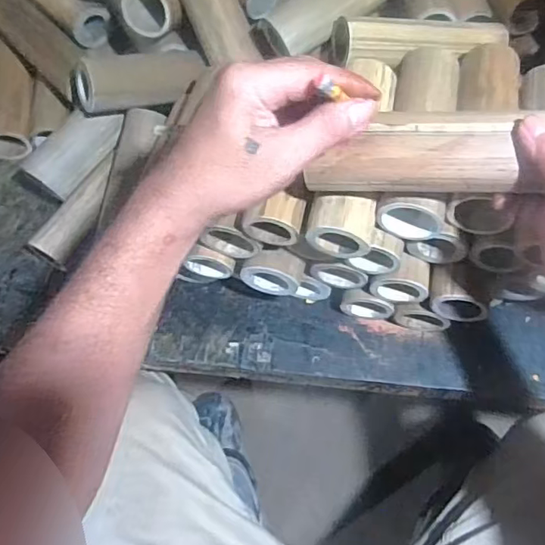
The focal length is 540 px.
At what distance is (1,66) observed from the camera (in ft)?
2.221

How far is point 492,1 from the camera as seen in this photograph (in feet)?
1.752

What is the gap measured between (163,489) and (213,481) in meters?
0.066

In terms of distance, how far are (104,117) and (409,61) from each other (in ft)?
1.124

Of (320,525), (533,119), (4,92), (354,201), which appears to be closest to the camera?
(533,119)

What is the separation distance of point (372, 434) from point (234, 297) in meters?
0.547

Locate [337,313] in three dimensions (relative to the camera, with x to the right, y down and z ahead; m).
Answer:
(0.071, 0.043, 0.576)

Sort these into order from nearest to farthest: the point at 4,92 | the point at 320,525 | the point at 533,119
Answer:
the point at 533,119 < the point at 4,92 < the point at 320,525

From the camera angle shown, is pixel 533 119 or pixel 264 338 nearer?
pixel 533 119

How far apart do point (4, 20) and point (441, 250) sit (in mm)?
604

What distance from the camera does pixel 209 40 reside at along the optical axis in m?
0.573

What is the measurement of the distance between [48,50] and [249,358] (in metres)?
0.477

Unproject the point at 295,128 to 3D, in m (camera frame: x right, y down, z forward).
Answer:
(0.013, -0.079, 0.288)

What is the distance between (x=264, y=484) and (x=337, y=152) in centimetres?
77.7

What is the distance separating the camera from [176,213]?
11.65 inches

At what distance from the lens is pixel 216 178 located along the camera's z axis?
0.288 m

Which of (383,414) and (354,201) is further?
(383,414)

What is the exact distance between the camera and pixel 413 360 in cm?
54.6

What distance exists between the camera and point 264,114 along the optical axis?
285 millimetres

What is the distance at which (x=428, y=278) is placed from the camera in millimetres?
492

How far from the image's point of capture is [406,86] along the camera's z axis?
477 millimetres

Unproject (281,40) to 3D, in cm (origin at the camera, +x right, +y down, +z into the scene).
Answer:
(1.0, -22.8, 50.8)

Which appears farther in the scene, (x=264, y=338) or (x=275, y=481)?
(x=275, y=481)
